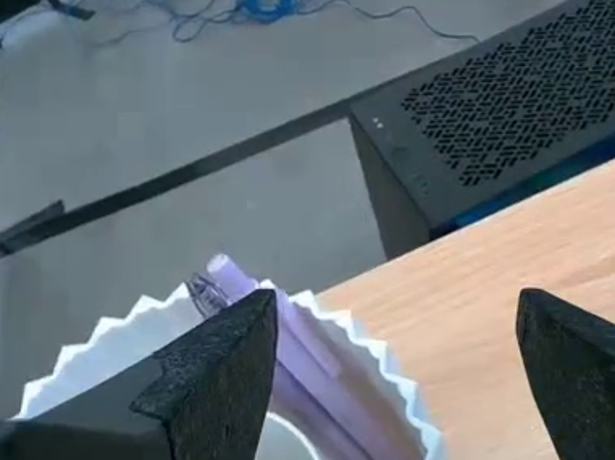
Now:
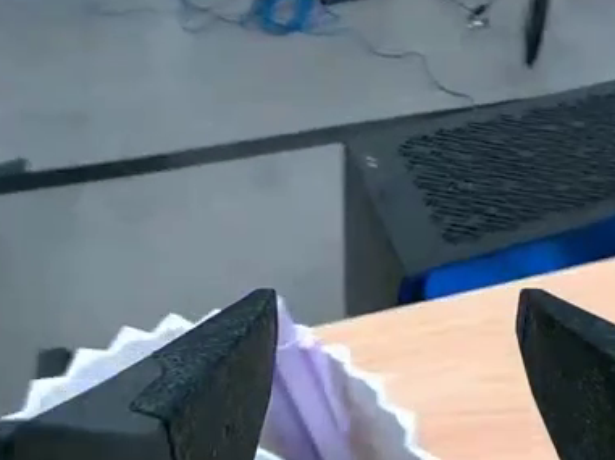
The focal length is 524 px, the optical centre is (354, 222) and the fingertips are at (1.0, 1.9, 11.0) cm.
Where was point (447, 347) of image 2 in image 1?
[459, 282]
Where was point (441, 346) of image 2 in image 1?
[453, 281]
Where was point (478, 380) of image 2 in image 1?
[498, 306]
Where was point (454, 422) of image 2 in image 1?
[470, 358]
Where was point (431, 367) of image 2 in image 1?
[446, 304]
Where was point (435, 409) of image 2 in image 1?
[451, 346]
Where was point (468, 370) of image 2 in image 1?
[487, 299]
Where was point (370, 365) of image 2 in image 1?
[385, 315]
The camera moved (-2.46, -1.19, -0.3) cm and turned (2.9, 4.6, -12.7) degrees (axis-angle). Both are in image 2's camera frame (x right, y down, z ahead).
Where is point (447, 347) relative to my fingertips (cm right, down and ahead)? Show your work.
Match in image 1: (459, 282)
Lens distortion: small
Without the rotation = (459, 282) rotated by (-2.9, -4.6, 12.7) degrees = (398, 325)
Disparity in x = 398 − 447 = -49 px
Pixels from centre = 398 − 354 = 44 px
Depth = (focal length × move right − pixels from centre × move ahead) ÷ disparity = (524 × (-2.46) − 44 × (-0.3)) ÷ (-49) = (-1289.04 − (-13.2)) ÷ (-49) = -1275.84 ÷ (-49) = 26.0 cm
Right of the camera = (x − centre x) × depth ÷ focal length = (447 − 354) × 26.0 ÷ 524 = 4.6 cm
Down from the camera = (y − centre y) × depth ÷ focal length = (347 − 222) × 26.0 ÷ 524 = 6.2 cm
Offset = (right, down, depth) − fingertips = (4.6, 6.2, 26.0) − (1.0, 1.9, 11.0) = (3.6, 4.3, 15.0) cm
Is that point where the fingertips would close? no
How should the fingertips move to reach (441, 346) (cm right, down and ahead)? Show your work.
Match in image 1: (453, 281)
Lens distortion: small
Without the rotation = (453, 281) rotated by (-2.9, -4.6, 12.7) degrees = (393, 323)
Disparity in x = 393 − 441 = -48 px
Pixels from centre = 393 − 354 = 39 px
Depth = (focal length × move right − pixels from centre × move ahead) ÷ disparity = (524 × (-2.46) − 39 × (-0.3)) ÷ (-48) = (-1289.04 − (-11.7)) ÷ (-48) = -1277.34 ÷ (-48) = 26.6 cm
Right of the camera = (x − centre x) × depth ÷ focal length = (441 − 354) × 26.6 ÷ 524 = 4.4 cm
Down from the camera = (y − centre y) × depth ÷ focal length = (346 − 222) × 26.6 ÷ 524 = 6.3 cm
Offset = (right, down, depth) − fingertips = (4.4, 6.3, 26.6) − (1.0, 1.9, 11.0) = (3.4, 4.4, 15.6) cm
Is that point where the fingertips would close? no
